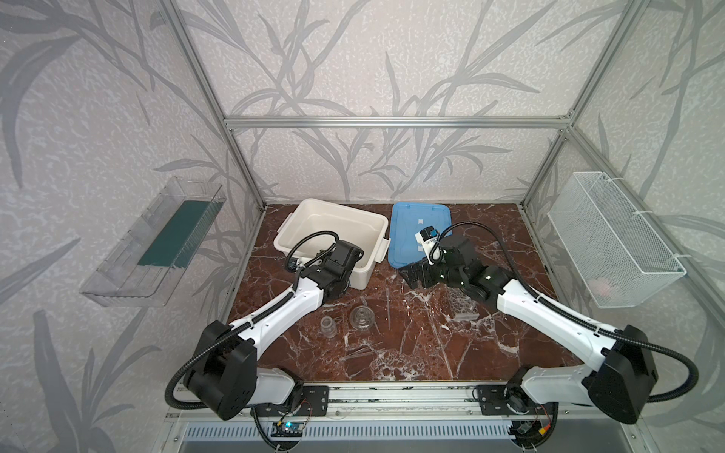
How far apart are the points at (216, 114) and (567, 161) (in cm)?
123.9
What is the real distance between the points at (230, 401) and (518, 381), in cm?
60.5
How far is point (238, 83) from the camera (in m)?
0.879
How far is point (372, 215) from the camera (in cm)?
96.8
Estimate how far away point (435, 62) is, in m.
0.843
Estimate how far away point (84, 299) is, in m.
0.535
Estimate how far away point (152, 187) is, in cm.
69.3
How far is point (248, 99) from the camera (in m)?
0.921
